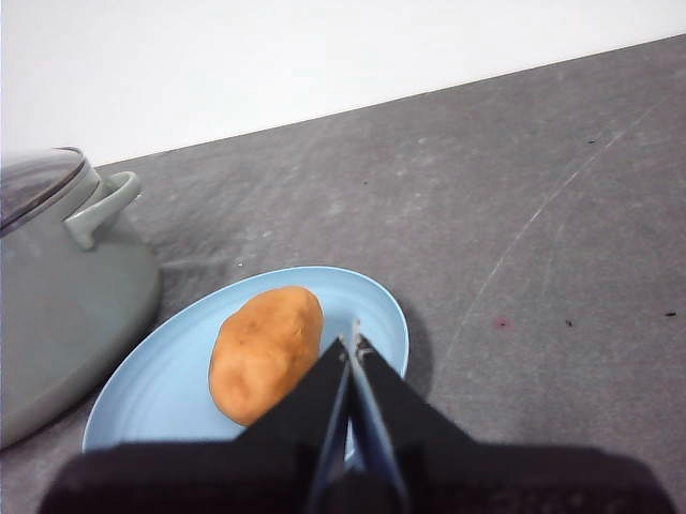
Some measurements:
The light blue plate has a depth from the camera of 0.323 meters.
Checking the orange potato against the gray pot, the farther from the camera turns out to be the gray pot.
